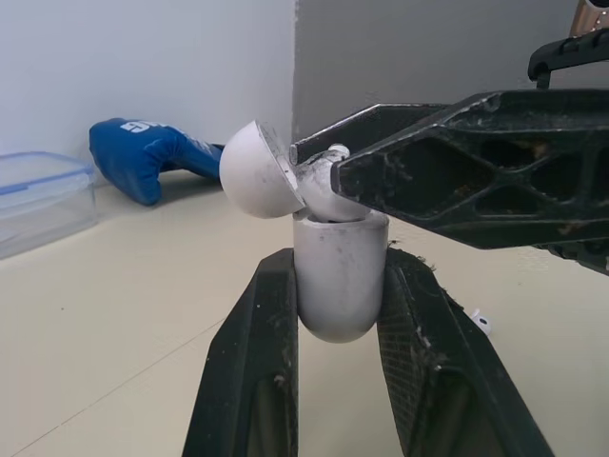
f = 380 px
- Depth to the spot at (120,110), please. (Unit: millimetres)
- Approx. 571 mm
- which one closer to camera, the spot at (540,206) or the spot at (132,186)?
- The spot at (540,206)
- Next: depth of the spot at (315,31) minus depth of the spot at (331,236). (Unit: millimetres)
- Approx. 737 mm
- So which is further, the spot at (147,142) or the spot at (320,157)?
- The spot at (147,142)
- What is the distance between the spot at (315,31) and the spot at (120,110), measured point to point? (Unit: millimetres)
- Approx. 462 mm
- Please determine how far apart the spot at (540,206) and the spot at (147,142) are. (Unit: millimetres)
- Approx. 493 mm
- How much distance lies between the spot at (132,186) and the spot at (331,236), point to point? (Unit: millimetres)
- Approx. 495 mm
